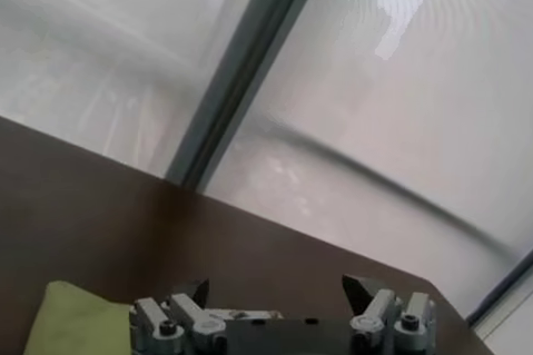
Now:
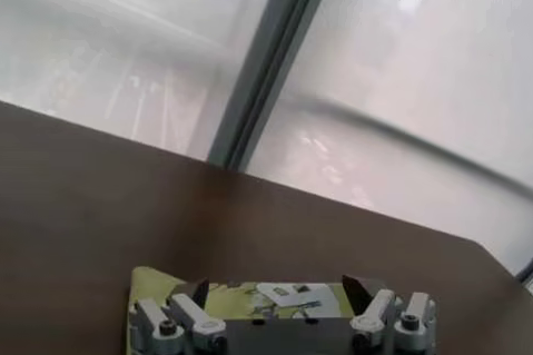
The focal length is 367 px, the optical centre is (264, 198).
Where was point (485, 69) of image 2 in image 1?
[446, 116]
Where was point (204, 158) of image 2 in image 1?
[162, 176]
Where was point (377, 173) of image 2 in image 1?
[340, 206]
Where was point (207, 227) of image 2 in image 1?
[156, 247]
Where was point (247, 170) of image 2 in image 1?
[206, 192]
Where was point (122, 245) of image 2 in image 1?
[58, 259]
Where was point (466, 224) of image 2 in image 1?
[423, 264]
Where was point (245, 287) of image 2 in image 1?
hidden
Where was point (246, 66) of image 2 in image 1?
[217, 88]
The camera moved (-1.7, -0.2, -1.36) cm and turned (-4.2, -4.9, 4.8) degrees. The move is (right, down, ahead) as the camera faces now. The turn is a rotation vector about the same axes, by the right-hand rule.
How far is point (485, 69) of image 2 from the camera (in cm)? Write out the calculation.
Match in image 1: (446, 116)
Lens distortion: small
Without the rotation = (446, 116) rotated by (4.2, 4.9, -4.8) degrees = (482, 65)
Disparity in y = 65 - 69 = -4 px, too small to triangulate
Depth by eye ≈ 85.5 cm
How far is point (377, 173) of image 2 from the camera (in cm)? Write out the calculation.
Match in image 1: (340, 206)
Lens distortion: small
Without the rotation = (340, 206) rotated by (4.2, 4.9, -4.8) degrees = (373, 171)
Disparity in x = 373 - 377 = -4 px, too small to triangulate
Depth by eye ≈ 95.1 cm
